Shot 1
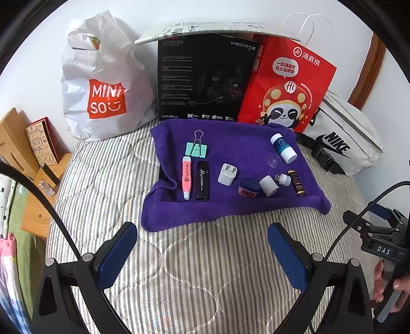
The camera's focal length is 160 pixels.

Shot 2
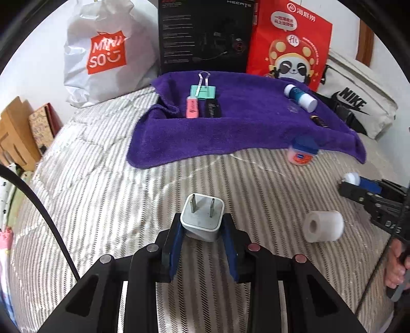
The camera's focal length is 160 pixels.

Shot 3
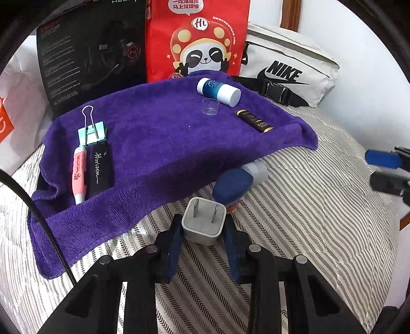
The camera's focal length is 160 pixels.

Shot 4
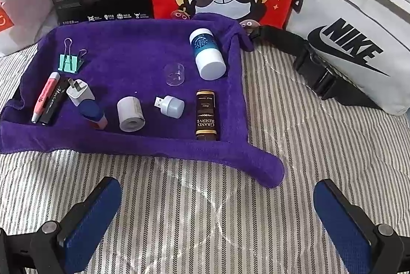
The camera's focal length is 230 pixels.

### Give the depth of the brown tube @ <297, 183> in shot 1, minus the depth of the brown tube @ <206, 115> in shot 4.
1.7 inches

